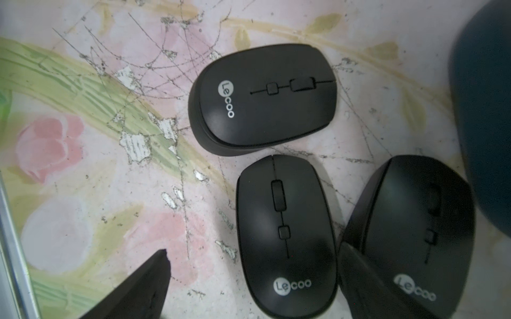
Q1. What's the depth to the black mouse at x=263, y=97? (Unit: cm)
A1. 10.2 cm.

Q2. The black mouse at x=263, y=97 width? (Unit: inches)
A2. 2.2 in.

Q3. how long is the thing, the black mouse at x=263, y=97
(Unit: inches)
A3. 3.7 in.

